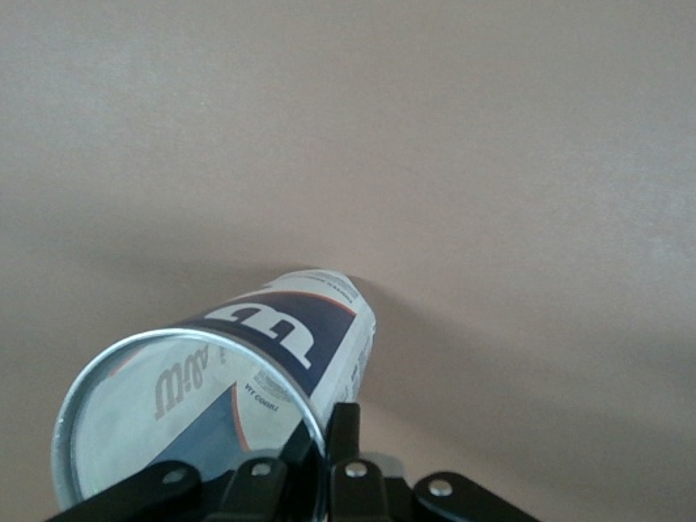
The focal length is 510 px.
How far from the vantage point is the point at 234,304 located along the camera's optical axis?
0.586 feet

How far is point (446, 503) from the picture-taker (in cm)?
10.5

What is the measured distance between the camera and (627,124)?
0.308 meters

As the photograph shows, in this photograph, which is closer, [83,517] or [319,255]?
[83,517]

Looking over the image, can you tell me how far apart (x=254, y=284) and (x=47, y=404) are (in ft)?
0.589

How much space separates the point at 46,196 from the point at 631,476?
0.438 m

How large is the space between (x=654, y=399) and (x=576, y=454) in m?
0.061

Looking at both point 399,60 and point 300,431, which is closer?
point 300,431

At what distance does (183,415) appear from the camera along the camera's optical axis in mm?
179

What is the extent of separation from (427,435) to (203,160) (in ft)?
0.778

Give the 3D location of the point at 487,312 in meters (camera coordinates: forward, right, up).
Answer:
(0.327, 0.090, -0.033)

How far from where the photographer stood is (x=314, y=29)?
325 millimetres

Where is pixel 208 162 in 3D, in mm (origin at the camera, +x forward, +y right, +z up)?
(341, -93, 66)

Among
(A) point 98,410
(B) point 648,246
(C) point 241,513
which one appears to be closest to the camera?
(C) point 241,513

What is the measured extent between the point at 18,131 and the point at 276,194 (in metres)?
0.188

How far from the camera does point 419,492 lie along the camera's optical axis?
110 mm

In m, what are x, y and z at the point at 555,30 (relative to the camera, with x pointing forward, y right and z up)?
(0.308, 0.128, 0.143)

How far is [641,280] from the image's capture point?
1.030ft

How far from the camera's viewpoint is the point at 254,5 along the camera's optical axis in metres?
0.329

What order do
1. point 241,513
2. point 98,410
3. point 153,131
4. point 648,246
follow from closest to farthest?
point 241,513 < point 98,410 < point 648,246 < point 153,131

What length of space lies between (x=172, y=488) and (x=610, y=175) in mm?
303

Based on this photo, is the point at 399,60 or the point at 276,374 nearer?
the point at 276,374

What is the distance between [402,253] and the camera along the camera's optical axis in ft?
1.083
